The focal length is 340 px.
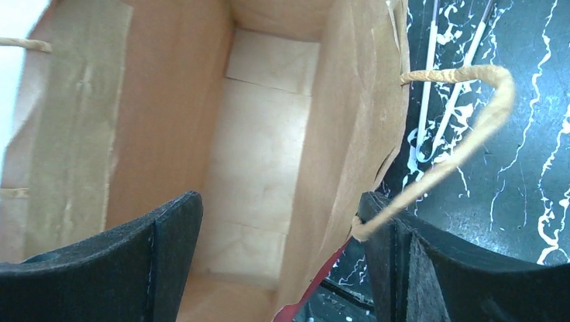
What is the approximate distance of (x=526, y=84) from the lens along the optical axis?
0.31 meters

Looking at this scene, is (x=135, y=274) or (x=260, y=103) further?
(x=260, y=103)

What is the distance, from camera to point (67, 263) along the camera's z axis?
71 millimetres

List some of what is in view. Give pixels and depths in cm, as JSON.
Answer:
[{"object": "bag", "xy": [264, 156], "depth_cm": 38.8}]

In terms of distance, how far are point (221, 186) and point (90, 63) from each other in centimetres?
22.2

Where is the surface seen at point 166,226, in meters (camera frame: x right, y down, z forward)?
(-0.038, 0.021, 0.110)

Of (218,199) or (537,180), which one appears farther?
(218,199)

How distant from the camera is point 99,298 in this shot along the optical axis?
72 millimetres

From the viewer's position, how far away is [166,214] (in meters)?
0.11

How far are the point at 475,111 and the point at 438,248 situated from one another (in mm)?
309

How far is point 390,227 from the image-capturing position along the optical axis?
0.343 feet

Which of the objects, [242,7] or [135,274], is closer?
[135,274]

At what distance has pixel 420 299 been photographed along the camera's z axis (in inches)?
3.20

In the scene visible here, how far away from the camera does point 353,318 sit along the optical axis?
0.42 metres

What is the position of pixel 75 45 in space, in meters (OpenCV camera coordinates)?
(-0.105, -0.058, 0.171)

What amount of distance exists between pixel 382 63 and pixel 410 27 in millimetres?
246

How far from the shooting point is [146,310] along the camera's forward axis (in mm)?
95

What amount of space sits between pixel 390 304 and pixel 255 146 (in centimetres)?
29.8
